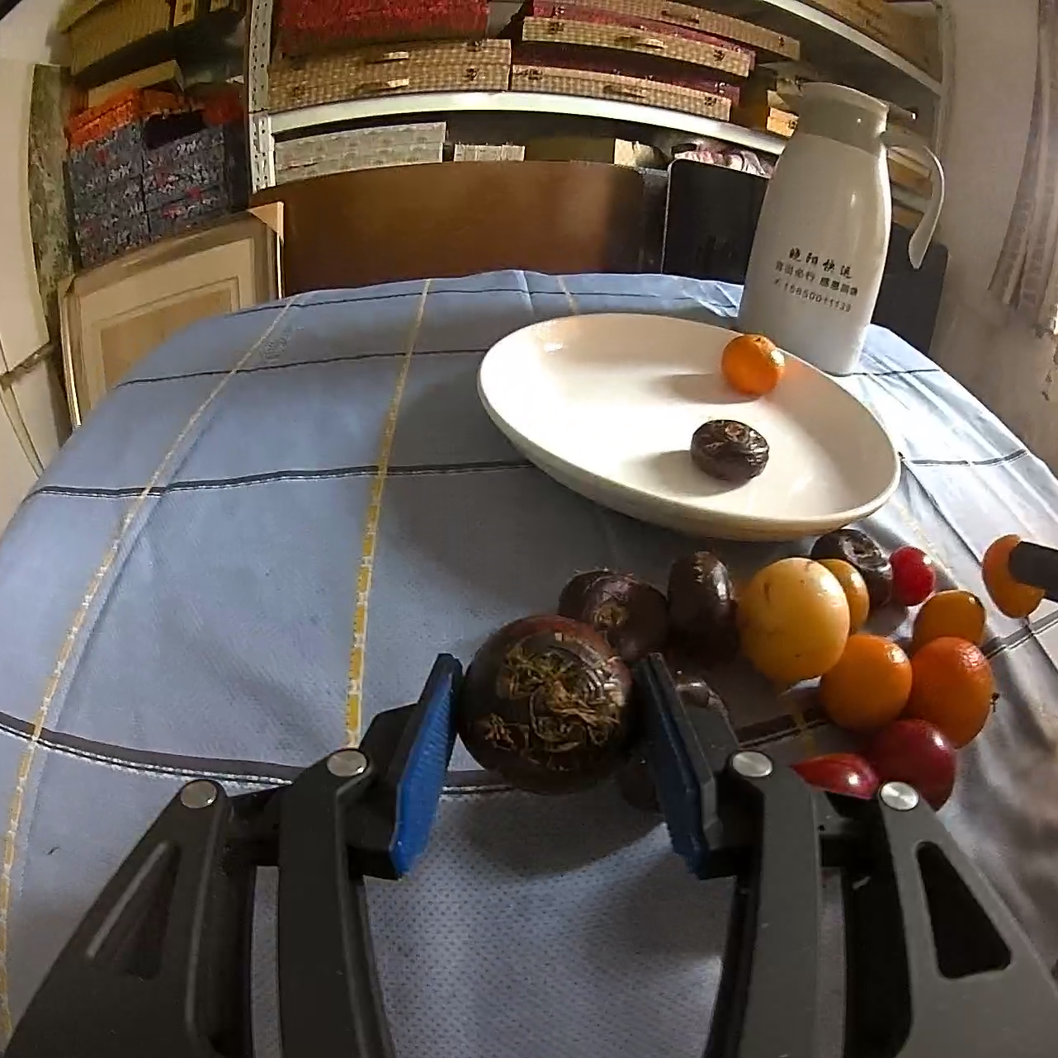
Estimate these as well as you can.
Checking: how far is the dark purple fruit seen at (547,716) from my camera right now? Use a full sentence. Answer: The estimated depth of the dark purple fruit seen at (547,716) from the camera is 9.8 cm.
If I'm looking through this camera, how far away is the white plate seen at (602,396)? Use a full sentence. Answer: The camera sees the white plate seen at (602,396) at a depth of 31.9 cm.
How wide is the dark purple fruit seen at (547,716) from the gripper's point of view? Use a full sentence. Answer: The true width of the dark purple fruit seen at (547,716) is 3.7 cm.
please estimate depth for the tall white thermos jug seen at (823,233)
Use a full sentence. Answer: The camera is separated from the tall white thermos jug seen at (823,233) by 34.3 cm.
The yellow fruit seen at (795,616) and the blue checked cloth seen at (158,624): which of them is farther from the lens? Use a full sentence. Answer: Out of the yellow fruit seen at (795,616) and the blue checked cloth seen at (158,624), the one further from the camera is the blue checked cloth.
